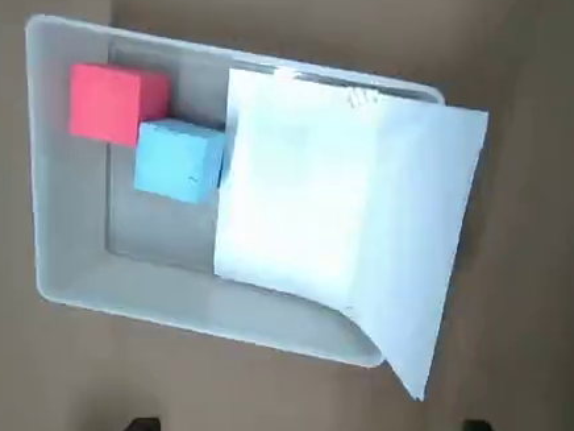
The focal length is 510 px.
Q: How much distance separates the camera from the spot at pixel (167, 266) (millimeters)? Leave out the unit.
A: 562
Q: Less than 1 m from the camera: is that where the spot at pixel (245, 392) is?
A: yep
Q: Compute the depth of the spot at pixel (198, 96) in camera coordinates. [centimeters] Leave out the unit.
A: 50.9
